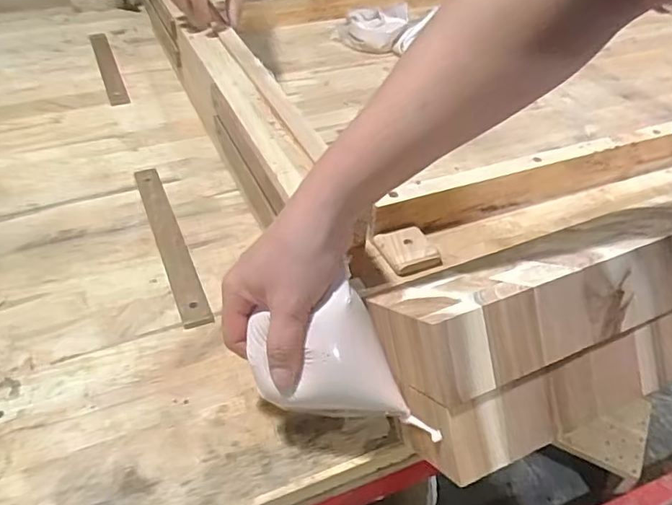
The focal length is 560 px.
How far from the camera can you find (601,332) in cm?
35.9

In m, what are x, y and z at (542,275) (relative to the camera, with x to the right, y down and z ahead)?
(0.128, 0.014, 0.349)

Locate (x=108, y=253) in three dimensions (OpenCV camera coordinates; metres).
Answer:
(-0.222, 0.001, 0.533)

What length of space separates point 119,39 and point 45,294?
559 millimetres

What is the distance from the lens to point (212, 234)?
1.849ft

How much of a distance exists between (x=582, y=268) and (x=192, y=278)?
0.326 metres

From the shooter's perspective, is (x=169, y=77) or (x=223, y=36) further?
(x=169, y=77)

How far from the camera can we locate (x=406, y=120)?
322mm

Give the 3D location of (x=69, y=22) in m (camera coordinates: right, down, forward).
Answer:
(-0.446, -0.384, 0.921)

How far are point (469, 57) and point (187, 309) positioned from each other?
30.9 cm

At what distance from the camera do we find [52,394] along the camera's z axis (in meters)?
0.416

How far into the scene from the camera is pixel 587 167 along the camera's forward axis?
631 millimetres

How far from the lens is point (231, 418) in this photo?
408mm

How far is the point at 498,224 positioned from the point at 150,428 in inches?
15.77

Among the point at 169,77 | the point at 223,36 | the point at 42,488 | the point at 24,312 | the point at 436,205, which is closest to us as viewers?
the point at 42,488

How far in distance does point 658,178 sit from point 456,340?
50.7 cm

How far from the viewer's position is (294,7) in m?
0.965

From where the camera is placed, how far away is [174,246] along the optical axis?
0.538 meters

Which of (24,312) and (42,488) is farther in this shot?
(24,312)

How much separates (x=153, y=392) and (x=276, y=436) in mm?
103

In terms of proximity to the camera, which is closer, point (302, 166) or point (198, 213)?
point (302, 166)

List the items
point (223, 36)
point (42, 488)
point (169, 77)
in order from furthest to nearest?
point (169, 77) → point (223, 36) → point (42, 488)

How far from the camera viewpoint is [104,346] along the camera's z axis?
0.451m
